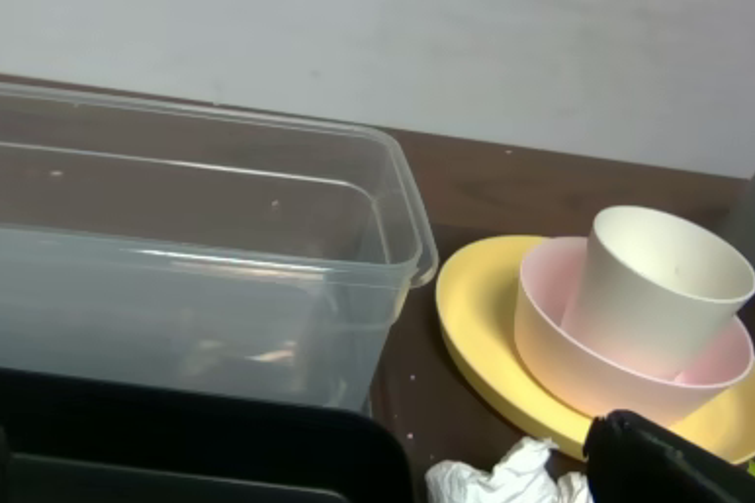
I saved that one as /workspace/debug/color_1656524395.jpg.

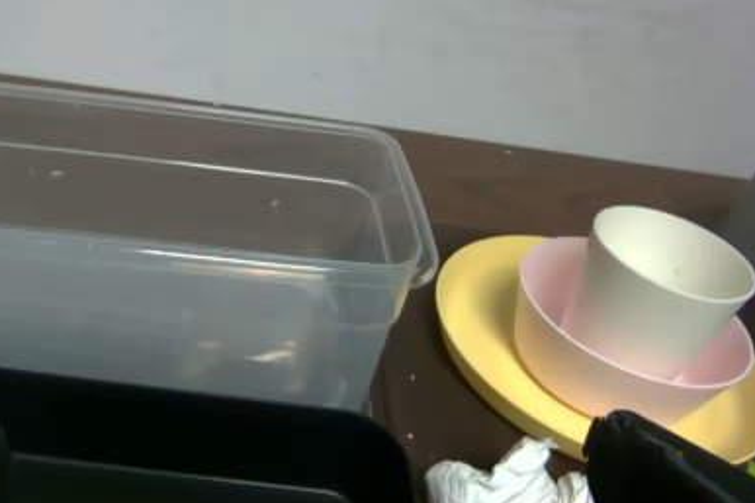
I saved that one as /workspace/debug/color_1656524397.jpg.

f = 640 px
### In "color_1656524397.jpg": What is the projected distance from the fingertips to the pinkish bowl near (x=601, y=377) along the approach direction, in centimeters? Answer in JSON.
{"answer_cm": 16.7}

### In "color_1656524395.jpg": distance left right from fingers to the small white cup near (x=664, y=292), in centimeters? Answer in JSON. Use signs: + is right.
{"right_cm": 16.4}

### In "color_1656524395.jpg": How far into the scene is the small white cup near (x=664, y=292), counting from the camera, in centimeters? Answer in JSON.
{"answer_cm": 28.0}

